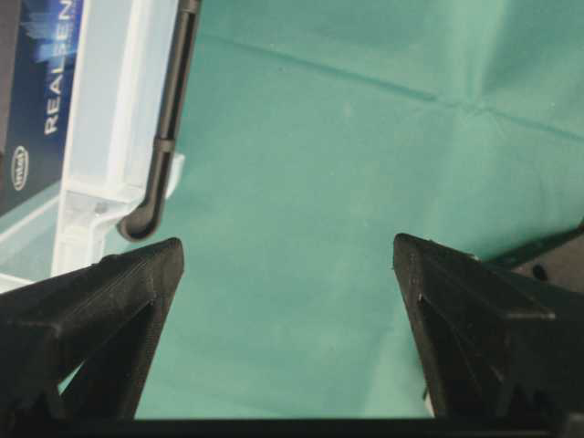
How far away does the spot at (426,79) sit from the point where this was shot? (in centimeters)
34.5 centimeters.
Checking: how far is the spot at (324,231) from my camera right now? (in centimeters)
Approximately 38.1 centimeters.
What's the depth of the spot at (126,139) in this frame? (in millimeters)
Approximately 200 millimeters.
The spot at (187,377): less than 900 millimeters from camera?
yes
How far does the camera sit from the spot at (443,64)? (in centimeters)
About 34.2 centimeters.
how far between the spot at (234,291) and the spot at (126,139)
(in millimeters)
It's about 213 millimeters.
